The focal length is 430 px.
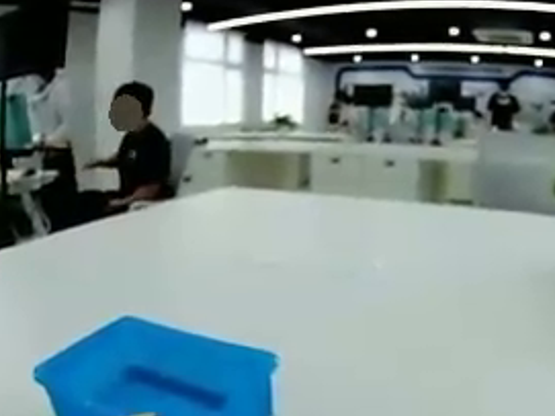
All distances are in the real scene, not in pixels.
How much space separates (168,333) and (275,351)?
4.63 inches

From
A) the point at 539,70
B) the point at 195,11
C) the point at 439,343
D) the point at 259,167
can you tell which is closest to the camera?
the point at 439,343

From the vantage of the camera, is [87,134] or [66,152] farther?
[87,134]

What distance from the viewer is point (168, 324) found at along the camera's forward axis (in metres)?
0.48

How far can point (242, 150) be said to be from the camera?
333.5cm

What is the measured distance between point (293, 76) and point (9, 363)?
17.801ft

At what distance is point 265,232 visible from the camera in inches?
34.44

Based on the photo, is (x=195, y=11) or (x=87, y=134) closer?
(x=87, y=134)

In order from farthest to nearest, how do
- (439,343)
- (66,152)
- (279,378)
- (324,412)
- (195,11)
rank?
(195,11)
(66,152)
(439,343)
(279,378)
(324,412)

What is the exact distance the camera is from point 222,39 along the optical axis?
210.88 inches

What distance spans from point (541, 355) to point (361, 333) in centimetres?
19.5

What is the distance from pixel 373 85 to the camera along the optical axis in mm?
5086

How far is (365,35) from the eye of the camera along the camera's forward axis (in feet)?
16.48

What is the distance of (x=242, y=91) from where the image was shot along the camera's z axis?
216.16 inches

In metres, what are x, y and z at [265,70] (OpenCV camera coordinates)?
(-0.200, -1.736, 5.339)

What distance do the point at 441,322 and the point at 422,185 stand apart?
8.027 feet

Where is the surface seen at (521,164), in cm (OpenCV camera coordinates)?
(95.5, -17.7, 151.2)

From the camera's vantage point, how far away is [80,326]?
0.47m

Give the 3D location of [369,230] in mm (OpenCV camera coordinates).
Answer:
(187, 46, 865)

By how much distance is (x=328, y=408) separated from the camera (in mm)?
326

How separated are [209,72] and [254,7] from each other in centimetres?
101.2

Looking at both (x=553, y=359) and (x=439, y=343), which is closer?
(x=553, y=359)

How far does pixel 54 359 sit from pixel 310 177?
2.73 metres
